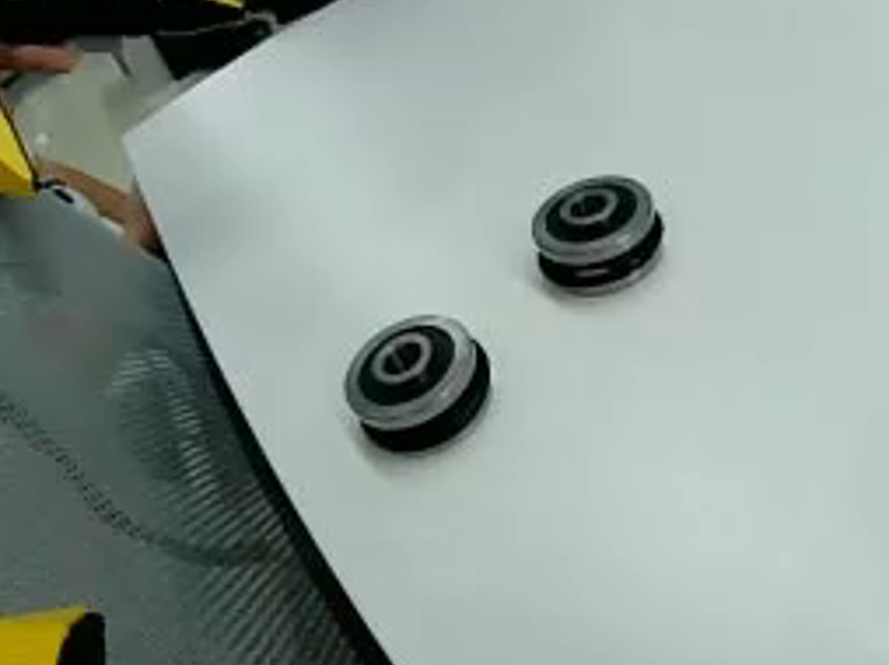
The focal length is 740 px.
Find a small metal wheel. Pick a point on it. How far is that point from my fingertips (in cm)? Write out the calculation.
Where the fingertips would meet: at (530, 620), depth ~ 12.5 cm
Small metal wheel: at (418, 383), depth ~ 26.3 cm
Ahead = object depth - fingertip depth = 26.3 - 12.5 = 13.8 cm
Right of the fingertips ~ -3.6 cm
Down from the fingertips ~ -2.5 cm
Total distance = sqrt(ahead**2 + right**2 + down**2) = sqrt(13.8**2 + (-3.6)**2 + (-2.5)**2) = 14.5 cm
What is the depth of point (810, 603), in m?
0.171
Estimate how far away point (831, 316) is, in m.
0.248
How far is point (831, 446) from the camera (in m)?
0.207
